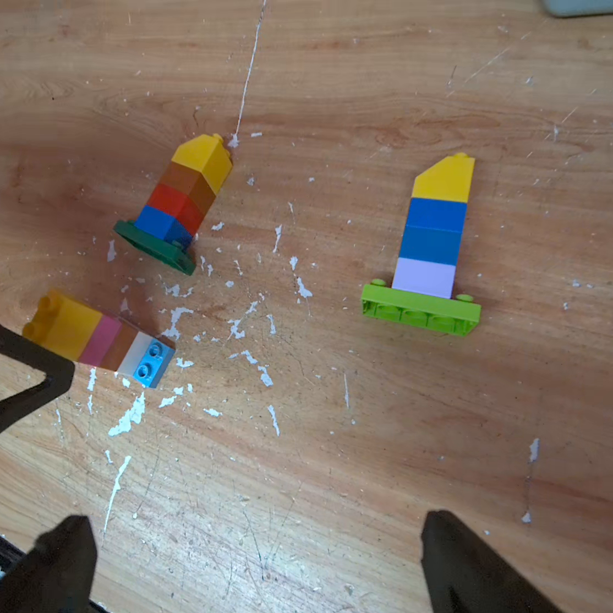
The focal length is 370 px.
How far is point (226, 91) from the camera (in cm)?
34.3
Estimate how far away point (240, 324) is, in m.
0.277
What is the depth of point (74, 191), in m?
0.364
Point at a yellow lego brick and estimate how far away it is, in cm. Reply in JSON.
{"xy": [442, 184], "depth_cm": 22.9}
